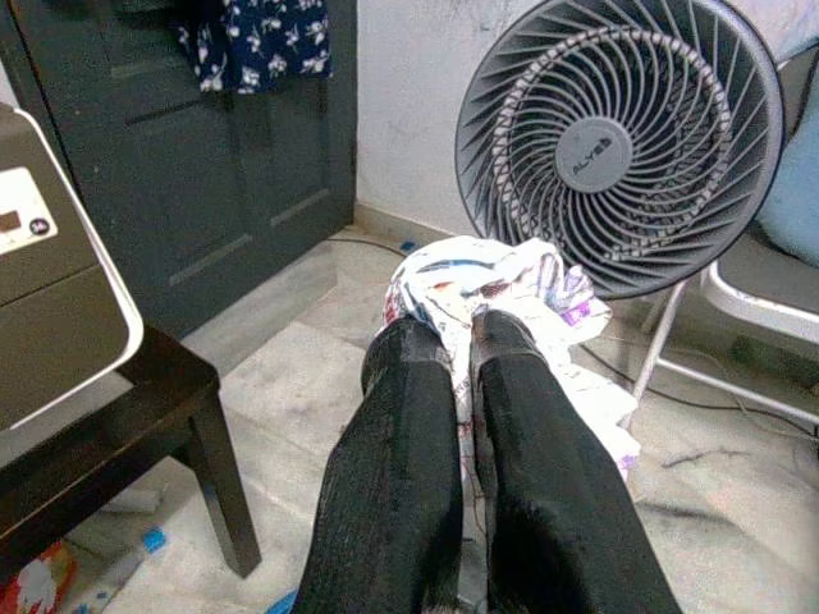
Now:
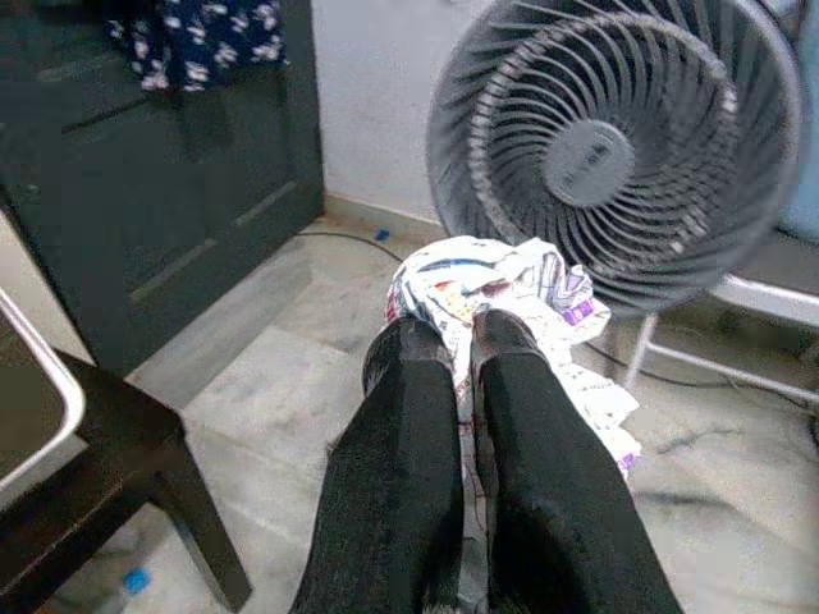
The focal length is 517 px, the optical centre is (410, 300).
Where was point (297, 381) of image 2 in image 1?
[317, 373]
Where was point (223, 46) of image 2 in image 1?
[275, 57]
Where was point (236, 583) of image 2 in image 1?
[248, 548]
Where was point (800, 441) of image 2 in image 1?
[806, 468]
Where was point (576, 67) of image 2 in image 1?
[588, 71]
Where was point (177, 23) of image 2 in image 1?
[237, 32]
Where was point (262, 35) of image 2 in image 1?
[311, 49]
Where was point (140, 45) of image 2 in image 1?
[202, 51]
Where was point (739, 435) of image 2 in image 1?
[745, 457]
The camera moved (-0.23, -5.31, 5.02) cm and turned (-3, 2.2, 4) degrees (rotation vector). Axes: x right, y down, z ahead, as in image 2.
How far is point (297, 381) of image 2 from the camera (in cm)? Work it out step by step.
In image 1: (317, 373)
Lens distortion: small
With the camera's turn undone = (317, 373) rotated by (3, -2.2, -4) degrees = (301, 353)
Disparity in y = 353 − 381 = -28 px
Pixels from centre = 353 − 300 = 53 px
Depth = (focal length × move down − pixels from centre × move ahead) / disparity = (517 × (-5.31) − 53 × 5.02) / (-28) = (-2745.27 − 266.06) / (-28) = -3011.33 / (-28) = 107.5 cm
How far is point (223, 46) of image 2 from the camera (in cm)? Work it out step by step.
In image 1: (275, 57)
Lens distortion: small
With the camera's turn undone = (275, 57) rotated by (3, -2.2, -4) degrees = (231, 31)
Disparity in y = 31 − 46 = -15 px
Pixels from centre = 31 − 300 = -269 px
Depth = (focal length × move down − pixels from centre × move ahead) / disparity = (517 × (-5.31) − (-269) × 5.02) / (-15) = (-2745.27 − (-1350.38)) / (-15) = -1394.89 / (-15) = 93.0 cm
